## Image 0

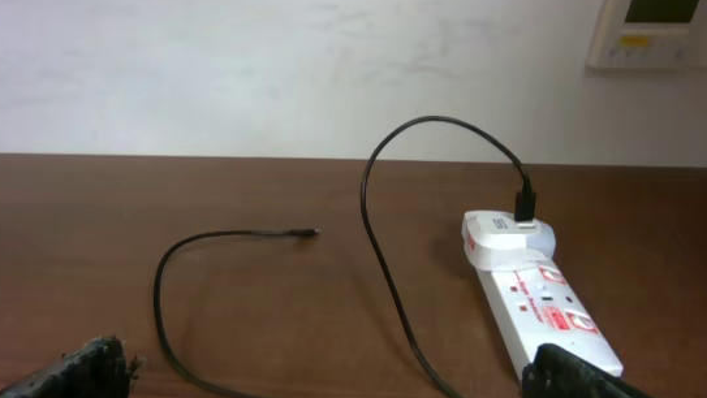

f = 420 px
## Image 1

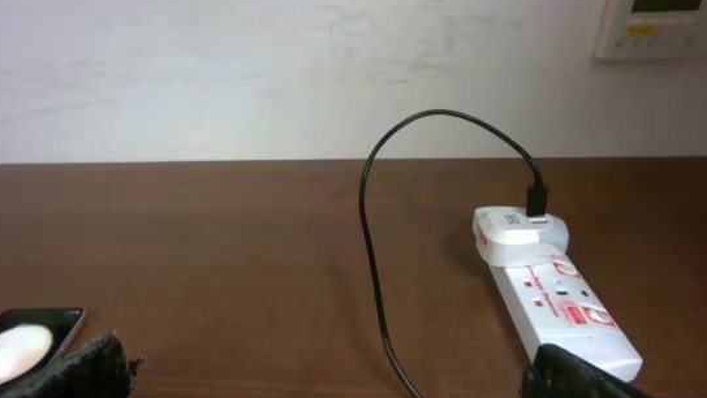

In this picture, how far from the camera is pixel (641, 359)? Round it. About 29 cm.
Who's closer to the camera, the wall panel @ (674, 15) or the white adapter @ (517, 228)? The white adapter.
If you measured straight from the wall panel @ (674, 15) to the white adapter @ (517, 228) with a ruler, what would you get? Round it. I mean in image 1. About 41 cm.
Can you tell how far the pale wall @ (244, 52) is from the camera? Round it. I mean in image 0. About 56 cm.
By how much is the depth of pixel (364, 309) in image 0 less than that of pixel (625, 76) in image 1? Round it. 24 cm.
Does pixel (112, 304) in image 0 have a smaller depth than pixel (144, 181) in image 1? Yep.
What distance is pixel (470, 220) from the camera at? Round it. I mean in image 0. About 38 cm.
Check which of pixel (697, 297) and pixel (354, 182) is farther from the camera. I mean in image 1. Pixel (354, 182).
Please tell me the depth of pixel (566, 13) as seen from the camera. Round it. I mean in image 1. About 55 cm.
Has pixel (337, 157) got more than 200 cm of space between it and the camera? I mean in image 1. Nope.
